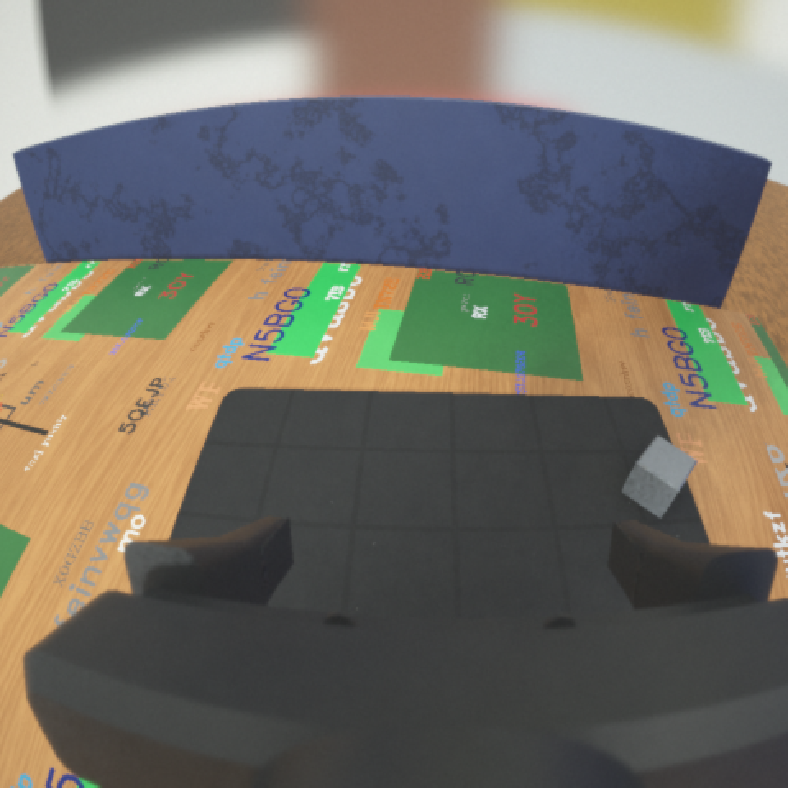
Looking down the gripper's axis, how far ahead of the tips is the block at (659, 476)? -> 11.1 cm
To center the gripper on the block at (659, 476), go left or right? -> right
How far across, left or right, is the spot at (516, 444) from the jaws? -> right 3.8 cm
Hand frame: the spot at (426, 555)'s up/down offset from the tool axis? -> down 5.0 cm
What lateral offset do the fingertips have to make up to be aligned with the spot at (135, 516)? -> left 17.9 cm
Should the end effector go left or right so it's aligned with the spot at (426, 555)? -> left
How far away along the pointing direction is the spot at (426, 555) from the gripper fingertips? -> 9.9 cm
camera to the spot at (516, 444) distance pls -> 28.2 cm
